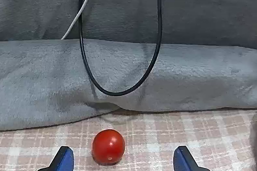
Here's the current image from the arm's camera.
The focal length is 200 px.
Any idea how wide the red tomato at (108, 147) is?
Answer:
3.1 centimeters.
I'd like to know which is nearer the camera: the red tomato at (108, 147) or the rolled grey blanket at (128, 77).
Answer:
The red tomato.
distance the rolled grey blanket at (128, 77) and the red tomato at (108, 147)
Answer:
7.4 centimeters.
